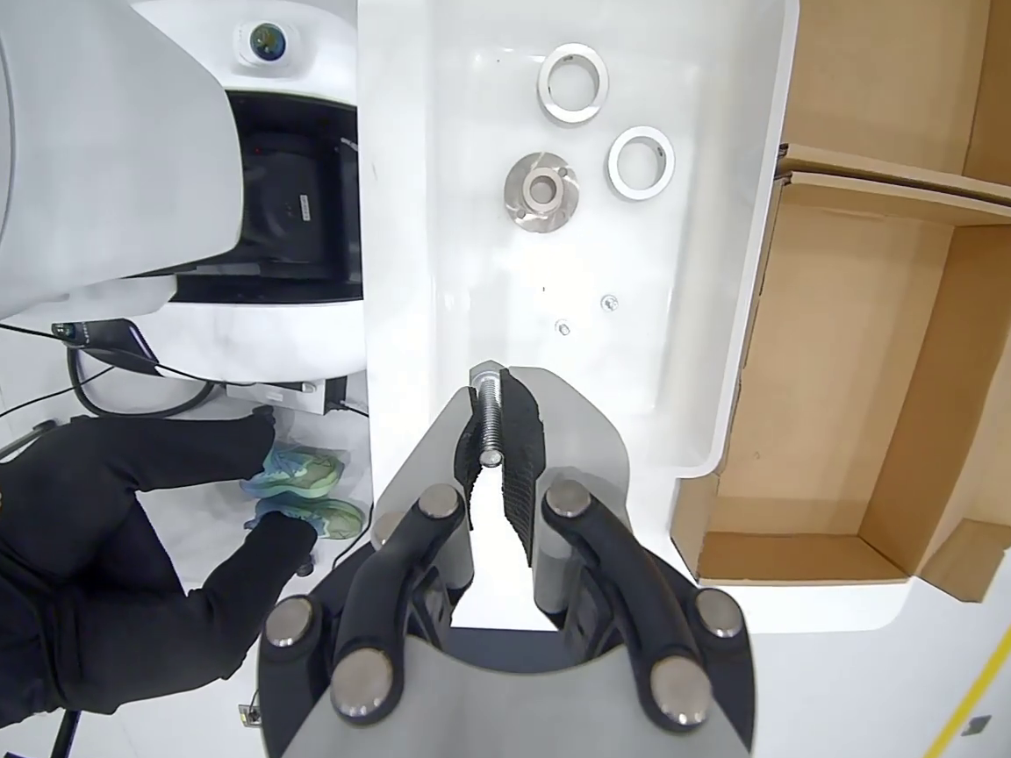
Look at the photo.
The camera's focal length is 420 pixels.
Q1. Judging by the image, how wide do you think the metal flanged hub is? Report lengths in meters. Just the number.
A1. 0.057

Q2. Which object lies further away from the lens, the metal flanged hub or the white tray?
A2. metal flanged hub

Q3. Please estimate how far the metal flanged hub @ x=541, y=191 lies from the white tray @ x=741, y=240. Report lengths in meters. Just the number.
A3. 0.143

